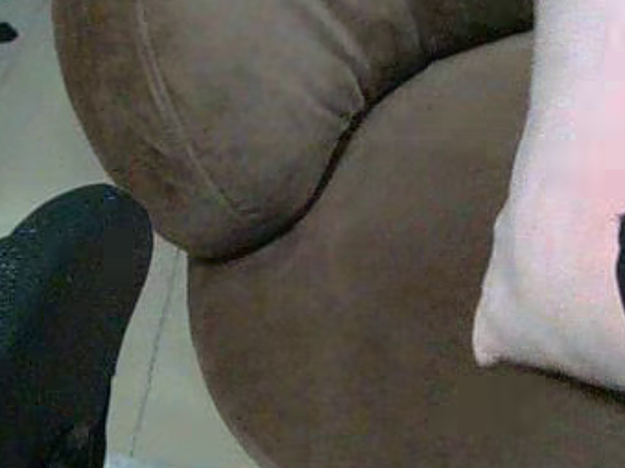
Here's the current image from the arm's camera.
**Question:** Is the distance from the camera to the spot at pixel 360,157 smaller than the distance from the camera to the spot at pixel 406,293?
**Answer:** No

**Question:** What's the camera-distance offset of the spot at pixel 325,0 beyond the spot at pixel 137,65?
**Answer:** Subtracting the depth of the spot at pixel 137,65 from that of the spot at pixel 325,0 gives 4.1 in.

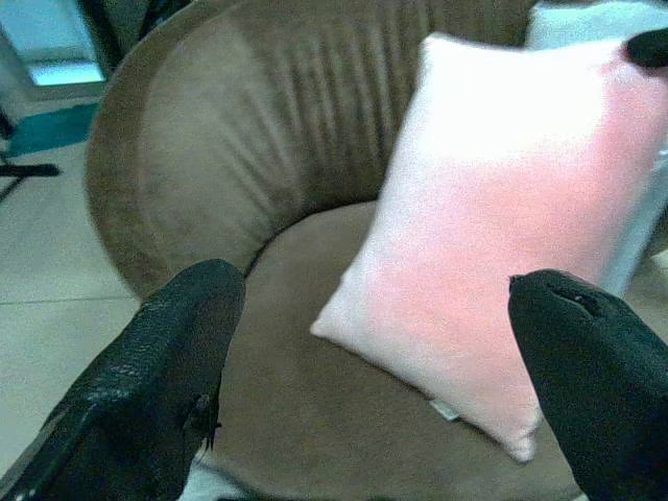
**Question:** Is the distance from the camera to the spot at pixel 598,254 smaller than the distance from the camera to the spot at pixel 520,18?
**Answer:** Yes

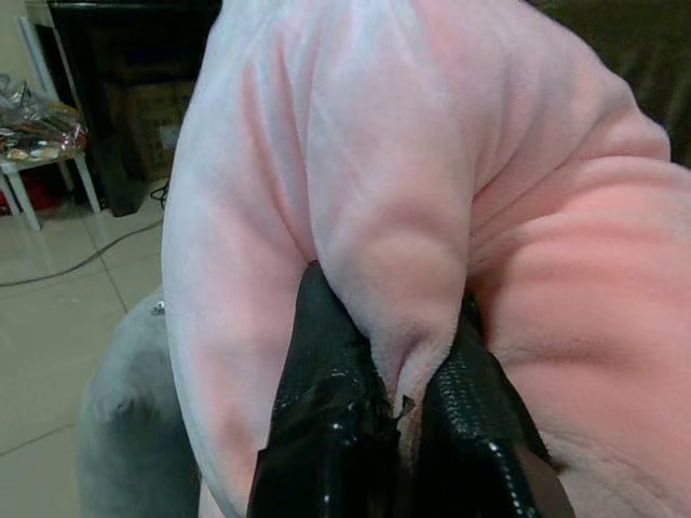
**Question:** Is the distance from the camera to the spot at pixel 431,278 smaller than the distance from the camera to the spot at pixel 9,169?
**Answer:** Yes

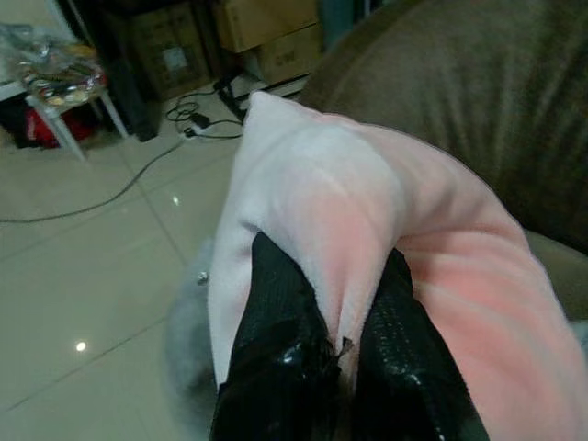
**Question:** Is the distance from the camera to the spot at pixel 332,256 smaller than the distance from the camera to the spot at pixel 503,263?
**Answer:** Yes

